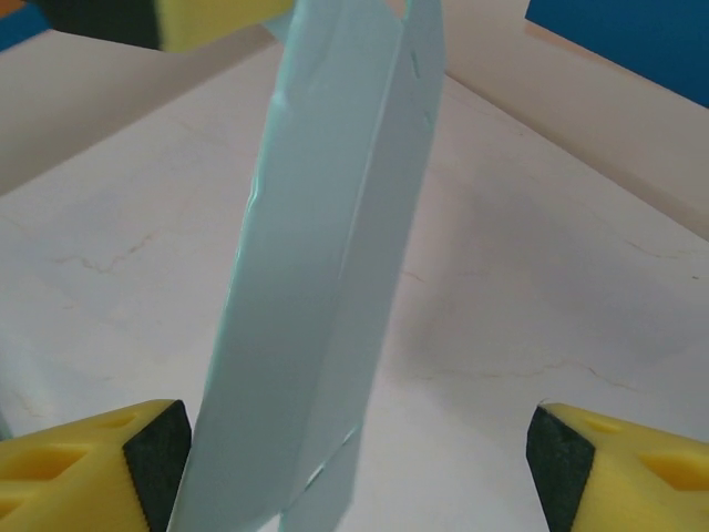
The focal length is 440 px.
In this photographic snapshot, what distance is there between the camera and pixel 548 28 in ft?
1.642

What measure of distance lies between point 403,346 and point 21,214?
51.5cm

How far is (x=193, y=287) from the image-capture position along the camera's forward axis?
1.636 feet

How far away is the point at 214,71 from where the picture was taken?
27.70 inches

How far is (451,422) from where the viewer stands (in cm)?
41.9

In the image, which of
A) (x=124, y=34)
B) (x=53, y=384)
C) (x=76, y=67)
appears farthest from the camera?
(x=76, y=67)

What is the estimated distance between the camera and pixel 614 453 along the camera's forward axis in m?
0.068

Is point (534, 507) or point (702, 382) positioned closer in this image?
point (534, 507)

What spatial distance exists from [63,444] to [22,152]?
695 mm

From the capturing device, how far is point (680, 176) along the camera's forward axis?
1.608 ft

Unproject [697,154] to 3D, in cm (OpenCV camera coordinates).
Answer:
(37.1, -12.0, 46.4)

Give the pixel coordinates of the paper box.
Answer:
(322, 288)

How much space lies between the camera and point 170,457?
87 mm

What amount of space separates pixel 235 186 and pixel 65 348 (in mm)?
269

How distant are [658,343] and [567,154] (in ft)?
0.860

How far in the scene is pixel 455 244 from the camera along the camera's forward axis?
1.687 feet

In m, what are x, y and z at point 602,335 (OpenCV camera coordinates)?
(0.263, 0.073, 0.454)

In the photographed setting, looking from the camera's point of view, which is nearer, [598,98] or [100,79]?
[598,98]
